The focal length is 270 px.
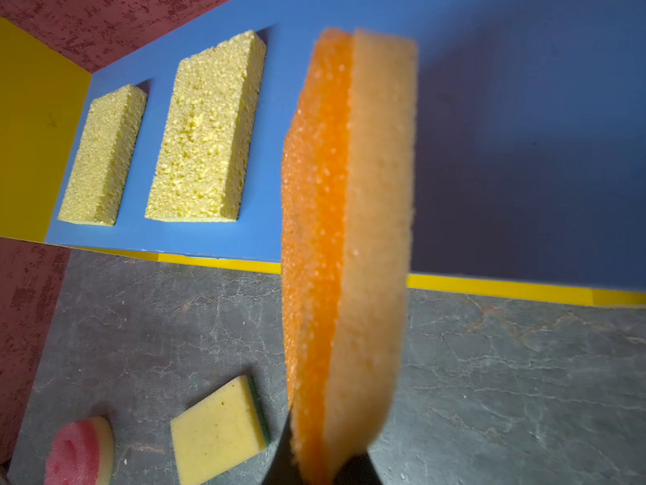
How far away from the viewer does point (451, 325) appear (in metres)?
0.236

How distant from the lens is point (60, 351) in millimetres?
502

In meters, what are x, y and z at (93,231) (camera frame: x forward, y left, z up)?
(0.247, 0.214, 0.010)

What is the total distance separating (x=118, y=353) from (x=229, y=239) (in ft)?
1.330

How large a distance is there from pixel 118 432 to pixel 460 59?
0.559 metres

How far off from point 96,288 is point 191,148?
0.475m

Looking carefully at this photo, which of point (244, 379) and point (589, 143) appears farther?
point (244, 379)

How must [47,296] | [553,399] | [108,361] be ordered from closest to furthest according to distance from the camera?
[553,399] < [108,361] < [47,296]

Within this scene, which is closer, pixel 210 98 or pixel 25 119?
pixel 210 98

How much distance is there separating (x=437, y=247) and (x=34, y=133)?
0.411 metres

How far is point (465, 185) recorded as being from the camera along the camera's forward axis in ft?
0.369

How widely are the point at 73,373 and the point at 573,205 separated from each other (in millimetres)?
684

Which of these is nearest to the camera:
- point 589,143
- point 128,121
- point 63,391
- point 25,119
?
point 589,143

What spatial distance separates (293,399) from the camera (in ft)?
0.212

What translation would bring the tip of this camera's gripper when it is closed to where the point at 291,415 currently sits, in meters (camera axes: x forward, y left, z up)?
(-0.029, 0.004, 0.009)

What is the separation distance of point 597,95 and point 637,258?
0.055 meters

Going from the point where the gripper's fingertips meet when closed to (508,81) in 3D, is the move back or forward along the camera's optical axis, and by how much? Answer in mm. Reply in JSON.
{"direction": "forward", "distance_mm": 17}

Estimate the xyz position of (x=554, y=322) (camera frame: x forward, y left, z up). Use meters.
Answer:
(0.207, -0.171, -0.055)

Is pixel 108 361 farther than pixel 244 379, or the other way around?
pixel 108 361

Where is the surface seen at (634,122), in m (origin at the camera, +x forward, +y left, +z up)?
(0.094, -0.105, 0.038)

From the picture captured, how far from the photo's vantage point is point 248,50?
0.170m

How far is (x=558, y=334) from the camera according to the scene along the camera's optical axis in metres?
0.205

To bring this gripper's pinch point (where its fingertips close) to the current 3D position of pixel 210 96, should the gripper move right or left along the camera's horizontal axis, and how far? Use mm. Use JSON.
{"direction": "left", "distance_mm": 72}

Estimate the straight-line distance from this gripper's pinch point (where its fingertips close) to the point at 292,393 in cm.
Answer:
3.4

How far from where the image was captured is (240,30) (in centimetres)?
20.3

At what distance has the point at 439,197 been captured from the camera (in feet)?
0.381

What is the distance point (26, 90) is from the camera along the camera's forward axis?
273 millimetres
